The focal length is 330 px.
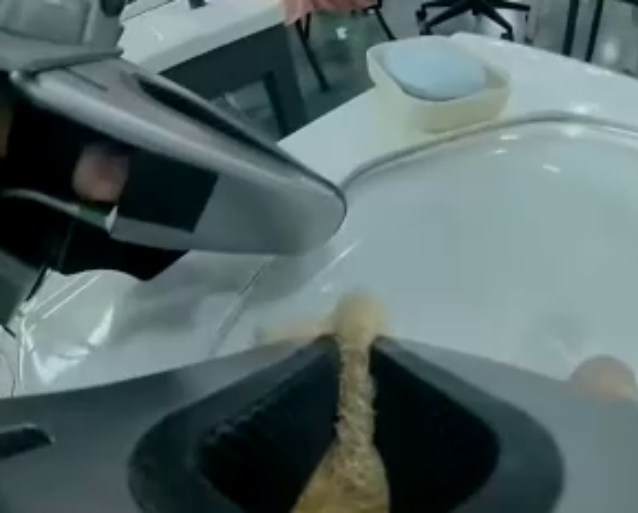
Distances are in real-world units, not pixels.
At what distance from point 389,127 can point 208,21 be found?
19.78 inches

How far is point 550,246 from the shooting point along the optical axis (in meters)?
0.137

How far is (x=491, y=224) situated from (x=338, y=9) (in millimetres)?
1255

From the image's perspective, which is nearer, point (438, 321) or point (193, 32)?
point (438, 321)

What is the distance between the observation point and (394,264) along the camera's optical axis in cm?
14.5

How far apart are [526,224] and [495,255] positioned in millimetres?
24

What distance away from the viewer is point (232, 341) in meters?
0.132

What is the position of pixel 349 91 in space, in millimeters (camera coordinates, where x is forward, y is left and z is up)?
(1169, -113, 630)

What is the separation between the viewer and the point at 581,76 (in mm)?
171

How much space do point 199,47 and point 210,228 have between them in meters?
0.497

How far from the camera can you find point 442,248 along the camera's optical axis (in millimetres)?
146

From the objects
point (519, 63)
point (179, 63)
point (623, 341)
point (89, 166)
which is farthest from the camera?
point (179, 63)

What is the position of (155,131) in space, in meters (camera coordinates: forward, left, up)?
(0.070, 0.039, 0.027)

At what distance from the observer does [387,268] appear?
0.474 ft

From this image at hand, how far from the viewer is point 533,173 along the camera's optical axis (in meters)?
0.151

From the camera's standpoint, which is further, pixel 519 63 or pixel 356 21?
pixel 356 21

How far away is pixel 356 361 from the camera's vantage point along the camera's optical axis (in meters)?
0.110

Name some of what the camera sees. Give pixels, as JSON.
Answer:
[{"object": "tan sponge", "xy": [332, 480]}]
